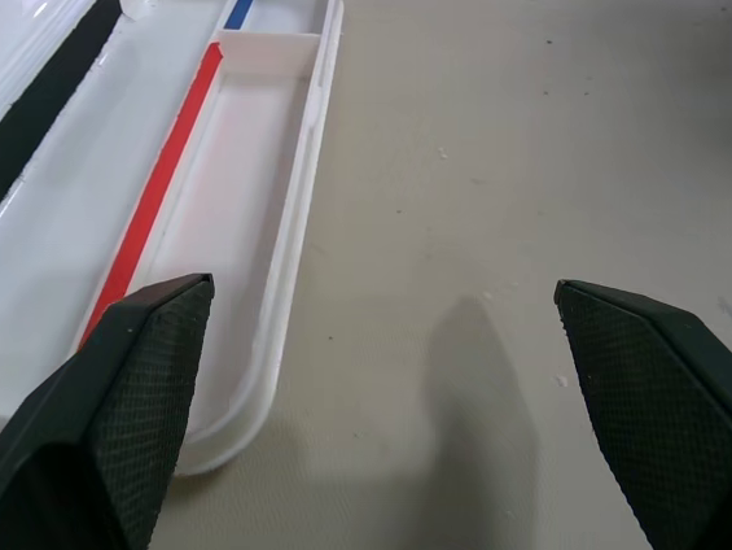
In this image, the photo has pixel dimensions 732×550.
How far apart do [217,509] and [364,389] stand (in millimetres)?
38

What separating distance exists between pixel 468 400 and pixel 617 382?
1.46 inches

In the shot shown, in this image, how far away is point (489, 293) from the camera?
127mm

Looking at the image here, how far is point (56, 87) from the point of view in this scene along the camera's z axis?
0.473ft

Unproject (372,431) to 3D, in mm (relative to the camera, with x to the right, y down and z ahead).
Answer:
(1, 33, 108)

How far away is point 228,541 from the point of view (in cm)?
9.4

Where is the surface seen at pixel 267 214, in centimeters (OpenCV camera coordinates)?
(-2.6, -1.6, 13.3)

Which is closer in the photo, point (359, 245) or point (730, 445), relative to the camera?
point (730, 445)

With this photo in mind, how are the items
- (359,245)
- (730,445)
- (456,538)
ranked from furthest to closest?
1. (359,245)
2. (456,538)
3. (730,445)

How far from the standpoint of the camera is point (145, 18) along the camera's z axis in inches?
6.96

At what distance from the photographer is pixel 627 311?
8.1cm

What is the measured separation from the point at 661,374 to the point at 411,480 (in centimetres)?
5.3

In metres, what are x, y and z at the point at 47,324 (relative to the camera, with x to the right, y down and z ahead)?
(-0.071, 0.011, 0.111)

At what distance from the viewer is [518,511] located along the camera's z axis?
10.0cm

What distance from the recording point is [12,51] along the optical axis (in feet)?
0.44

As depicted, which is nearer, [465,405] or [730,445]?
[730,445]

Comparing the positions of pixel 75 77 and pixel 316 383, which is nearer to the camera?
pixel 316 383

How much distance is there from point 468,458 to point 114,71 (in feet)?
0.51

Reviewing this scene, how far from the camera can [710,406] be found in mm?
63

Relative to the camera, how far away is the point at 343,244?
0.13m

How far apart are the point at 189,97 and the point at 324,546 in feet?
0.39

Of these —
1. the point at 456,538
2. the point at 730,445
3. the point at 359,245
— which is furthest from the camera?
the point at 359,245

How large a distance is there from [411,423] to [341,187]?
0.07m
